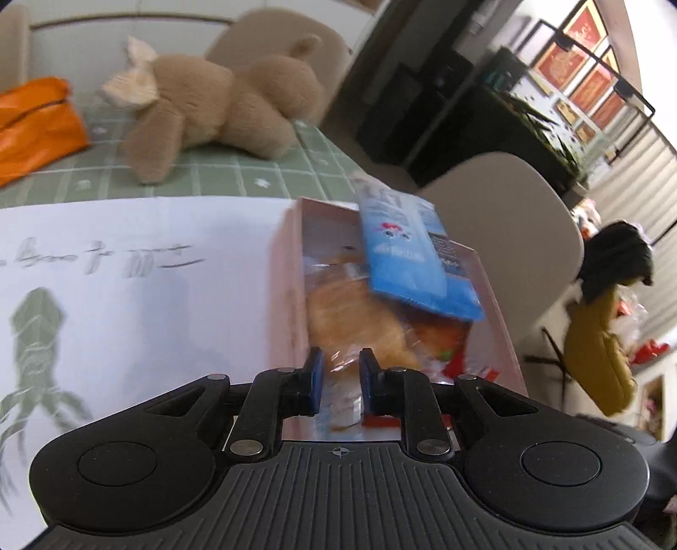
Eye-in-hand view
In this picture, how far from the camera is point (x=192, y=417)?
Approximately 6.7 cm.
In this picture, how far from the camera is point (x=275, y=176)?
Approximately 33.8 cm.
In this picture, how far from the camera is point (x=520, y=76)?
Approximately 151.9 cm.
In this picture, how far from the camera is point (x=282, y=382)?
Approximately 9.1 cm.
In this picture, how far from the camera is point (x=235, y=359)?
Approximately 20.7 cm.
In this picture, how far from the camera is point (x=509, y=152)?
Approximately 161.0 cm.
